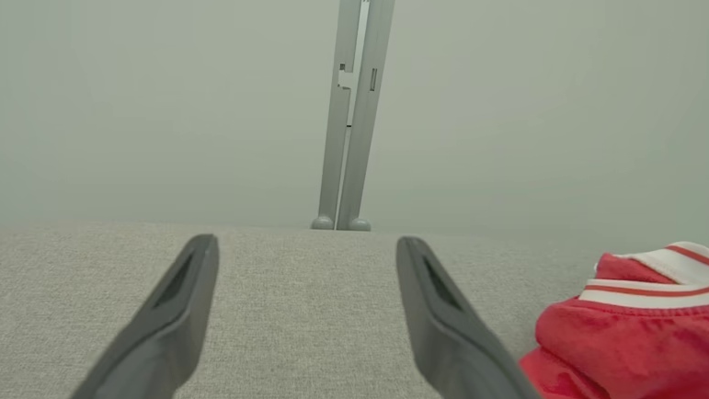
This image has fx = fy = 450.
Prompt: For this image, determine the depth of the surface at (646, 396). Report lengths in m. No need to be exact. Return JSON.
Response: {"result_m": 0.23}

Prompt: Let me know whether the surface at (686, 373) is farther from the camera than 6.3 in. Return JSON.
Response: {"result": true}

